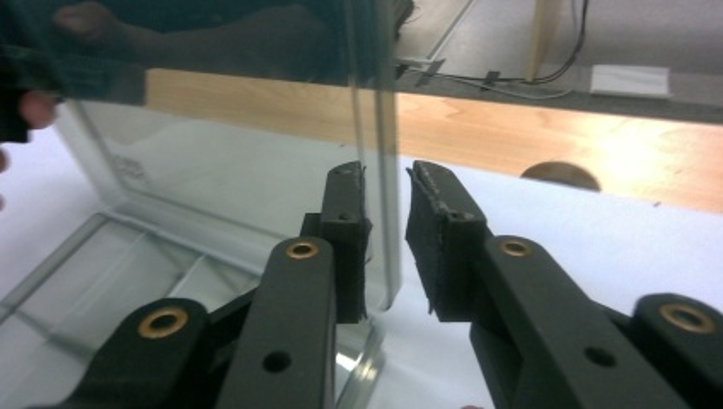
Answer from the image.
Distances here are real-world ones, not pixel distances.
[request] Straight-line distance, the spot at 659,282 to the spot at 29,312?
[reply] 315 millimetres.
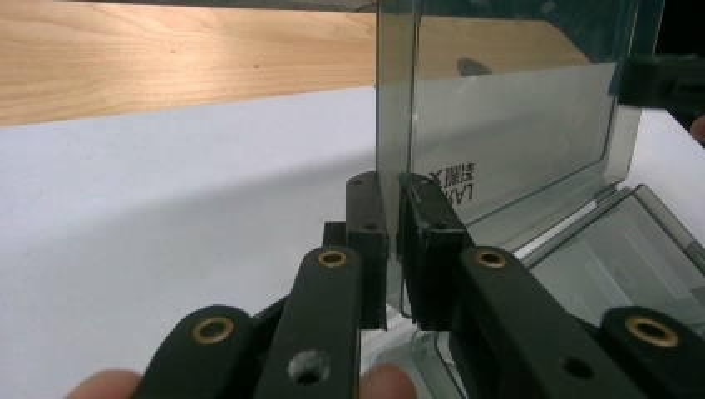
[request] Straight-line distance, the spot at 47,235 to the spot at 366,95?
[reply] 168 millimetres.
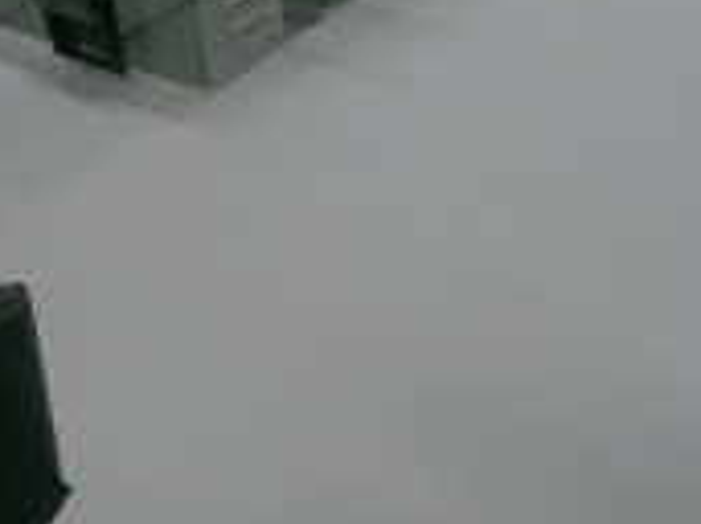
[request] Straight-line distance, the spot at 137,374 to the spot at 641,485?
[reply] 105 millimetres.
